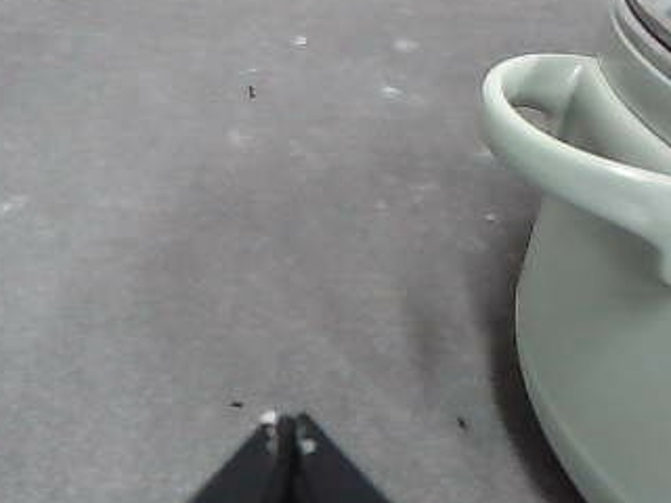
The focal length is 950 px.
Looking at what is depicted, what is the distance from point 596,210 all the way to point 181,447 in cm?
14.8

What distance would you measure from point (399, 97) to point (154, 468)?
292 millimetres

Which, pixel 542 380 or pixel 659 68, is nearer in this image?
pixel 659 68

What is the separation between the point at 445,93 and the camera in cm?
52.4

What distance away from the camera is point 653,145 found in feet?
0.70

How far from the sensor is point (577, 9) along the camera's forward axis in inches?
25.88

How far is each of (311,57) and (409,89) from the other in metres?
0.07

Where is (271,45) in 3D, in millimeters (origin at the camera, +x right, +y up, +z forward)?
(-38, 123, 564)

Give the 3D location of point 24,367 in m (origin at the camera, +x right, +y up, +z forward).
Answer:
(-0.102, -0.038, 0.308)

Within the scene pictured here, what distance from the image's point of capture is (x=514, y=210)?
0.42m

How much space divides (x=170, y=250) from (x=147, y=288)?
2.6cm

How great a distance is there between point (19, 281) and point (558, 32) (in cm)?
40.5

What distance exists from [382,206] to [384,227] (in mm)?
16

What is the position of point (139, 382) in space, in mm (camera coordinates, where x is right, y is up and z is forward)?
(-64, -43, 308)

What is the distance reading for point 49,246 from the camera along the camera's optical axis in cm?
36.8

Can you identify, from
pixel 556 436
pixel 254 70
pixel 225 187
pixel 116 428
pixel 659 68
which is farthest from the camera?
pixel 254 70

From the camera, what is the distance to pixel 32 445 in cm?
28.0

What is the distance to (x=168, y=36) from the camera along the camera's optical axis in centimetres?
56.1

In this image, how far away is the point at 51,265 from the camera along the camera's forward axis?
357 millimetres

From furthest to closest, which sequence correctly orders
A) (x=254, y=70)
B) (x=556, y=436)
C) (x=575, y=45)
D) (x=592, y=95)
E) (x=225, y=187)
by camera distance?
(x=575, y=45)
(x=254, y=70)
(x=225, y=187)
(x=556, y=436)
(x=592, y=95)

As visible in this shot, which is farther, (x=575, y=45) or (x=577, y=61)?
(x=575, y=45)

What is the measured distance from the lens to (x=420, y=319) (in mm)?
350

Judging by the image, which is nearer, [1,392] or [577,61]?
[577,61]
